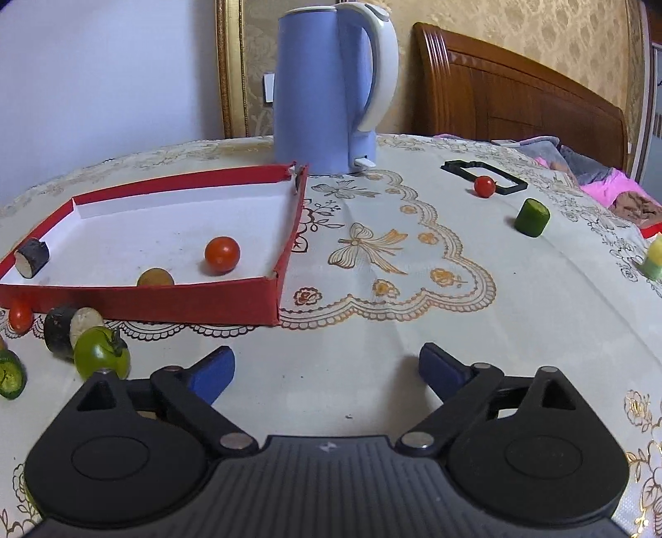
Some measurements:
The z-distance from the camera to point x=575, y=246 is 254 mm.
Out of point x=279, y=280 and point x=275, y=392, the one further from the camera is point x=279, y=280.
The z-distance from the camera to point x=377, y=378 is 149 mm.
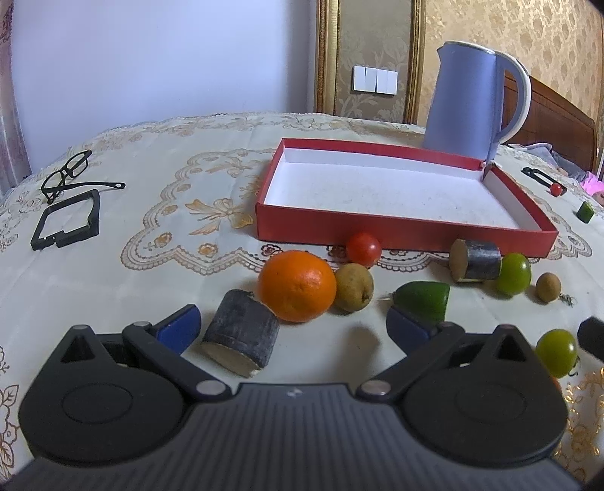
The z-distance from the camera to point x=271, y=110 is 937 mm.
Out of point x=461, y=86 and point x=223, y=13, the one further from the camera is point x=223, y=13.
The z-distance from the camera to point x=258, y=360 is 119 mm.
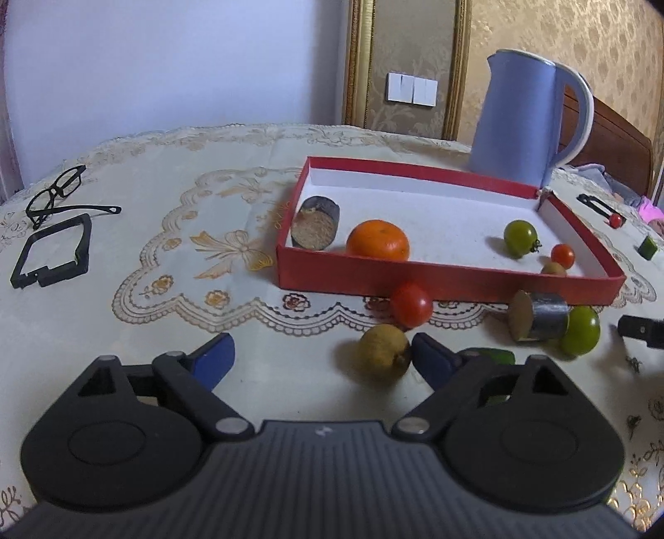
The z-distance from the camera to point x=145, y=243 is 241 mm.
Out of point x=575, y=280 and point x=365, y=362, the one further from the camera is point x=575, y=280.
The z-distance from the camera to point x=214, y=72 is 760 mm.
